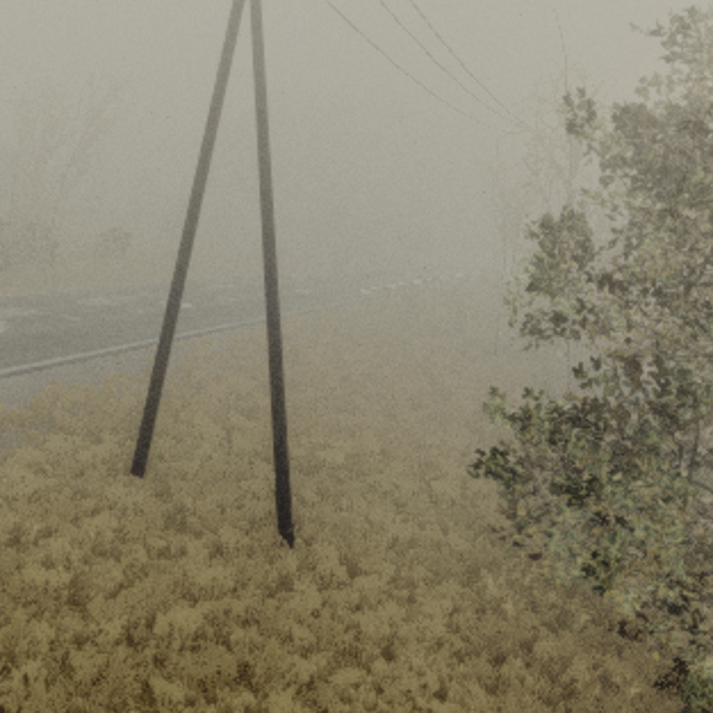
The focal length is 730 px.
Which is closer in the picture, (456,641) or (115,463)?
(456,641)

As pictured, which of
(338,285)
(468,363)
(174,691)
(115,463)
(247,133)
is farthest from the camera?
(247,133)

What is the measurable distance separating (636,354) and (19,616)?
31.3 ft

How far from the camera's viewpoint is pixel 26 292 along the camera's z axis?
28734 millimetres

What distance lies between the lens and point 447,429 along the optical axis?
21785mm

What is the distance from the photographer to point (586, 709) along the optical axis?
38.1ft

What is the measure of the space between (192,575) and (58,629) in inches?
89.6

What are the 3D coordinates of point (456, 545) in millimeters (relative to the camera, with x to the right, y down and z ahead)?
(1818, 3462, 15468)

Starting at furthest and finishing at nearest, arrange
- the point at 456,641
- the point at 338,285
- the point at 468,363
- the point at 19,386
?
1. the point at 338,285
2. the point at 468,363
3. the point at 19,386
4. the point at 456,641

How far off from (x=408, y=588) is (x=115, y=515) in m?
5.35

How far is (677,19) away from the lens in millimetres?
10435

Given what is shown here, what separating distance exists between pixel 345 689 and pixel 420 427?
1199 cm

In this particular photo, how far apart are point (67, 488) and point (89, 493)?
1129 millimetres

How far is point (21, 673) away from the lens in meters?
9.19

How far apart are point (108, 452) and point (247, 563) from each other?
4314 mm

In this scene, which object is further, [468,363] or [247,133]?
[247,133]

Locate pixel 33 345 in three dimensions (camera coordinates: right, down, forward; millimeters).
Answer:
(-9933, -389, 21651)

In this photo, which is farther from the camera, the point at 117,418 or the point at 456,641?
the point at 117,418

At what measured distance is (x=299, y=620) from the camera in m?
12.1

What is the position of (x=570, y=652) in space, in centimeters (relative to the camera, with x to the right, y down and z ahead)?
(302, 414, 1223)
